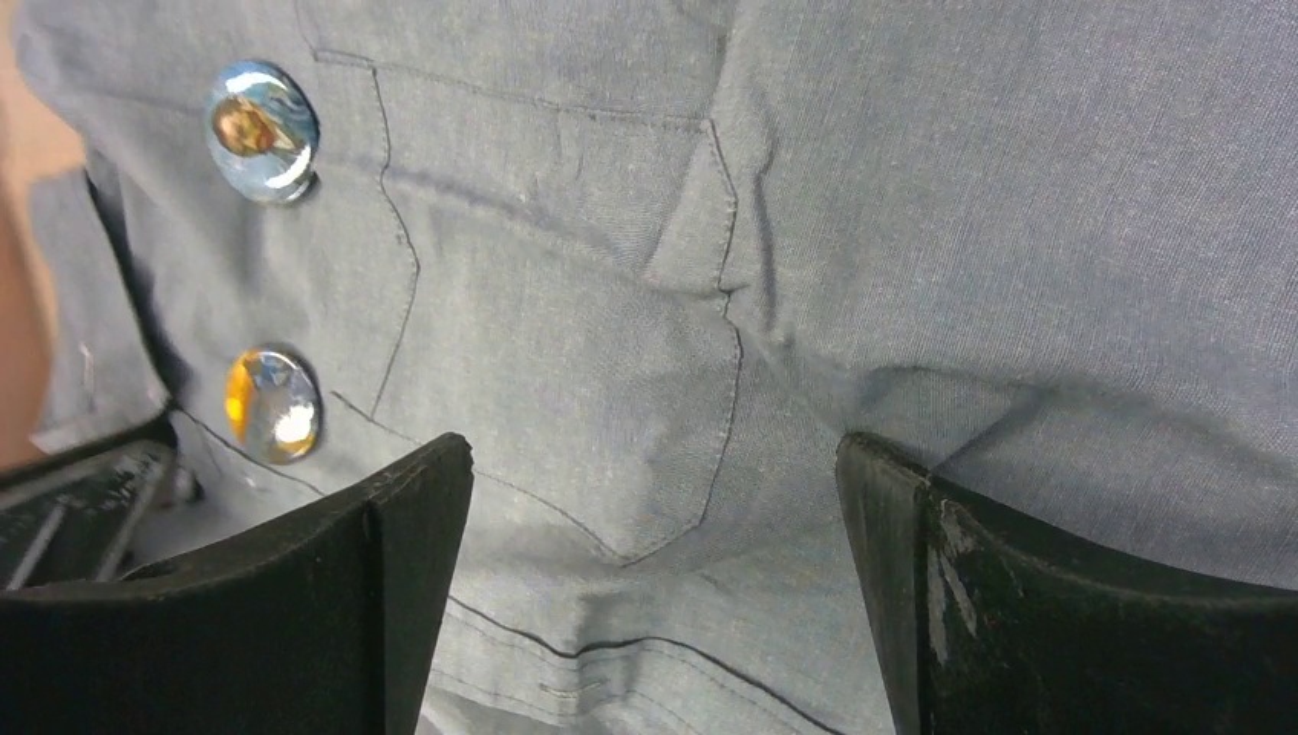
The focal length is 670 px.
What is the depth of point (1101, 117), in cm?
11.0
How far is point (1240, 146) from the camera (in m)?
0.102
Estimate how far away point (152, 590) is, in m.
0.062
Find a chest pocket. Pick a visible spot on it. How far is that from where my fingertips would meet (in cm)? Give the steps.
Where the fingertips would meet: pixel (654, 446), depth ≈ 15.0 cm
Chest pocket: pixel (565, 359), depth ≈ 17.4 cm
Forward = object depth - fingertip depth = 17.4 - 15.0 = 2.4 cm
Right of the fingertips ≈ -2.3 cm
Down from the fingertips ≈ -2.0 cm
Straight-line distance = √(forward² + right² + down²) = √(2.4² + (-2.3)² + (-2.0)²) = 3.9 cm
